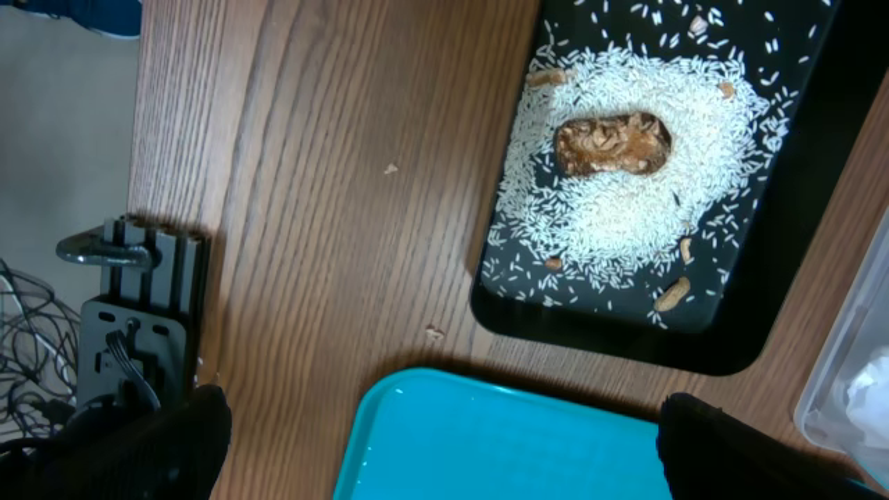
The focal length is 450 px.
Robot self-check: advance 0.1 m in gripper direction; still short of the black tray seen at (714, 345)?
Yes.

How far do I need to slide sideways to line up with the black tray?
0.184 m right.

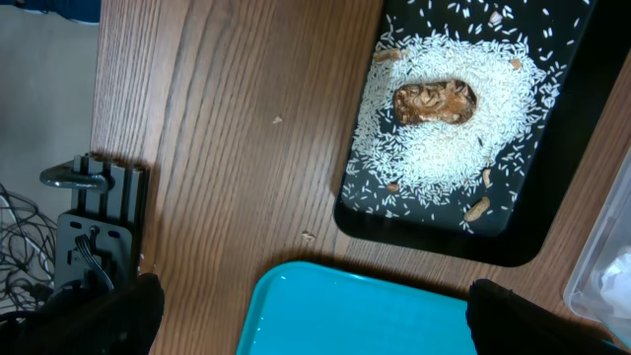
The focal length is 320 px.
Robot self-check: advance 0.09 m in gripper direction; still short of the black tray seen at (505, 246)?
Yes.

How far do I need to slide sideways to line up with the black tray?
0.182 m right.

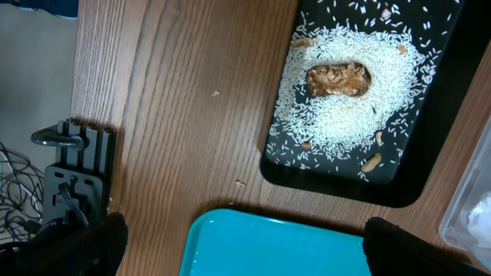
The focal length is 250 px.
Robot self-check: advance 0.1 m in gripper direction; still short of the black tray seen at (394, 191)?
Yes.

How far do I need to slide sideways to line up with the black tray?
0.184 m right.

